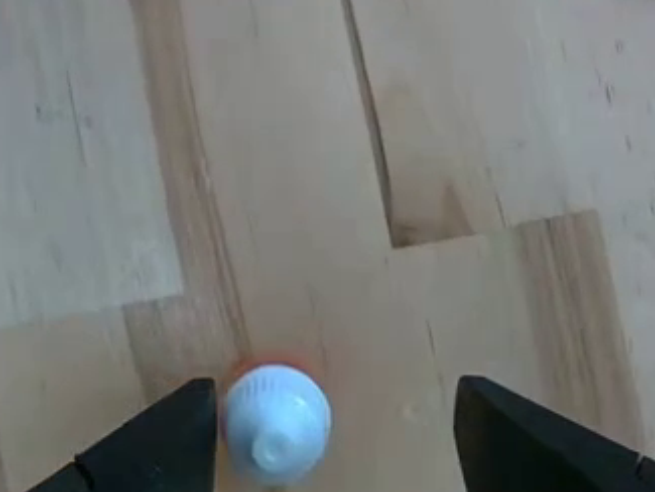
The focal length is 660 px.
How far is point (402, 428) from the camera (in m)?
0.134
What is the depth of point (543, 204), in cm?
13.6
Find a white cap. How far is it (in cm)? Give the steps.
Position in the image: (277, 402)
Edge pixels: (278, 365), (278, 482)
Size in the image = 482 − 365 = 117 px
True size ≈ 1.8 cm
Depth = focal length × true size ÷ size in the image = 660 × 1.8 ÷ 117 = 10.2 cm
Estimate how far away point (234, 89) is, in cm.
13.7
